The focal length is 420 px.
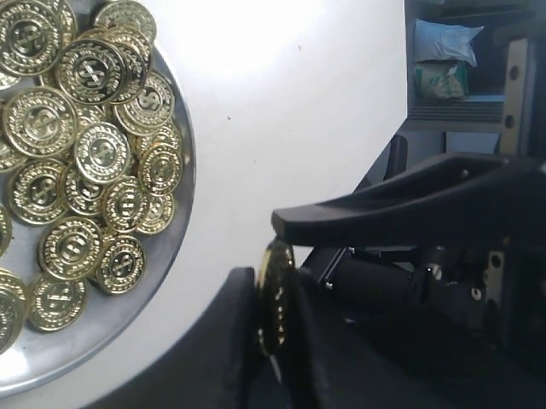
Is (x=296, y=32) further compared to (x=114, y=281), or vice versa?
(x=296, y=32)

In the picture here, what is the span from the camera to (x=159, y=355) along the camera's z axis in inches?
2.89

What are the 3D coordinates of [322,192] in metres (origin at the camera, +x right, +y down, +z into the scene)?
(0.062, 0.009, 0.505)

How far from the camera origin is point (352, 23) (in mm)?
533

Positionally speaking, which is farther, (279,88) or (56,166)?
(279,88)

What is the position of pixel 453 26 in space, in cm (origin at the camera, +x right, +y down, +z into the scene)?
(126.1, -110.0, 293.9)

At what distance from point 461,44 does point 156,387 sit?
11.240ft

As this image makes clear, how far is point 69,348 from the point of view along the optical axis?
23.0cm

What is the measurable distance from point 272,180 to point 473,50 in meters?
3.169

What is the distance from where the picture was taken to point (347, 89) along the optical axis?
53.9 centimetres

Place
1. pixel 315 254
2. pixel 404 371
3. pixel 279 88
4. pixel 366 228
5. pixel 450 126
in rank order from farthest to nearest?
pixel 450 126 → pixel 315 254 → pixel 279 88 → pixel 366 228 → pixel 404 371

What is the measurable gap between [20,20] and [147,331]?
0.657 ft

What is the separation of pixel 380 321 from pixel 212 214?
0.839 feet

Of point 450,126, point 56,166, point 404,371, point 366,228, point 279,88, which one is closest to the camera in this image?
point 404,371

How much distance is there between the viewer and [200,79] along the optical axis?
306mm

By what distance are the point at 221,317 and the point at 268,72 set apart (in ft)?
1.051

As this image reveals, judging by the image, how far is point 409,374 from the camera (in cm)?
6.9

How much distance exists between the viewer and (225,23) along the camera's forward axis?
324mm

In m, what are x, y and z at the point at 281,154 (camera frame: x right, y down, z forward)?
(0.010, -0.030, 0.412)

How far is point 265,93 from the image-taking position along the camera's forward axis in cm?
38.1

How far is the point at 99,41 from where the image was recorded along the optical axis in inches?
8.54

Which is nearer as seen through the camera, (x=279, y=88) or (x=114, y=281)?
(x=114, y=281)

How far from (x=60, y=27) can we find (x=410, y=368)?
210 millimetres
